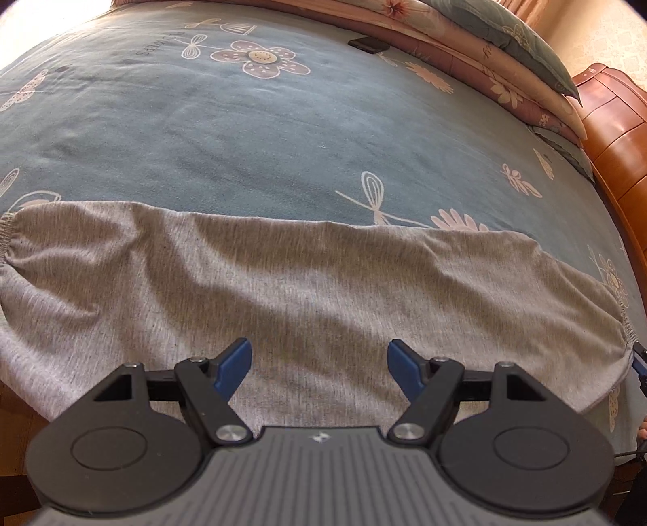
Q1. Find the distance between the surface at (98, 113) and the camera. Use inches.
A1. approx. 10.3in

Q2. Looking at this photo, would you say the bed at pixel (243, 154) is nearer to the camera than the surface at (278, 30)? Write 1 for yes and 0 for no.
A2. 1

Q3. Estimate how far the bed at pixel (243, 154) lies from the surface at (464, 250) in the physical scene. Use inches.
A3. approx. 10.0in

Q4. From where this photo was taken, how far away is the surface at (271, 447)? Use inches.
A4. approx. 2.1in

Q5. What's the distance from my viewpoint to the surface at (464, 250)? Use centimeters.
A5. approx. 30.0cm

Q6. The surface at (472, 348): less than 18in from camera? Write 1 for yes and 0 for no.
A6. 1

